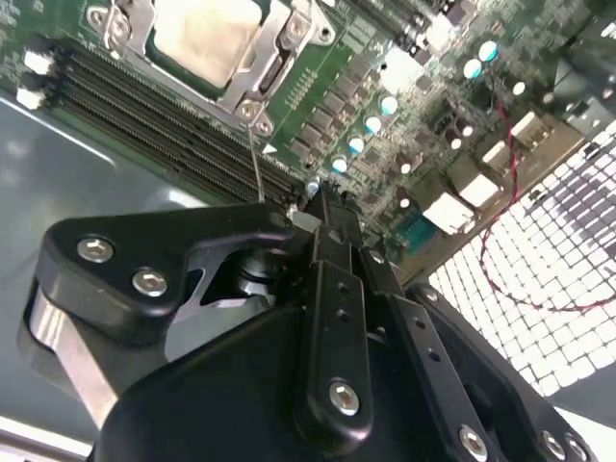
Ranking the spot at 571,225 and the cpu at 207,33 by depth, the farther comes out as the cpu at 207,33.
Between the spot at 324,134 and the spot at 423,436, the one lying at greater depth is the spot at 324,134.
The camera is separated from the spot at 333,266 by 99 millimetres.
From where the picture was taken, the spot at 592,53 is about 164 millimetres away.
